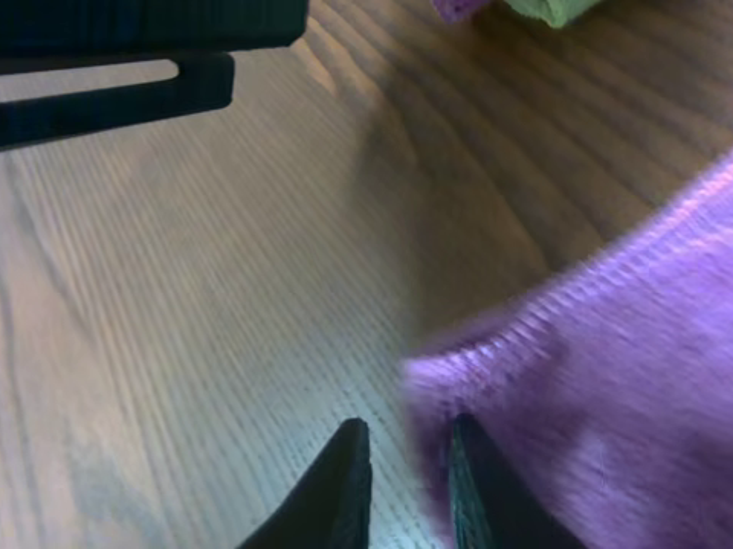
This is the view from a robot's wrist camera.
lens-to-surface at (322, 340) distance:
197mm
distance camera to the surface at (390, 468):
169mm
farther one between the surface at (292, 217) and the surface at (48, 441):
the surface at (48, 441)
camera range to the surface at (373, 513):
169mm
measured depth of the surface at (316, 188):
218mm
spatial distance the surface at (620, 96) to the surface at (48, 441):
313mm
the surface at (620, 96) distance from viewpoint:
159mm
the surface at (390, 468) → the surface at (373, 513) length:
16mm
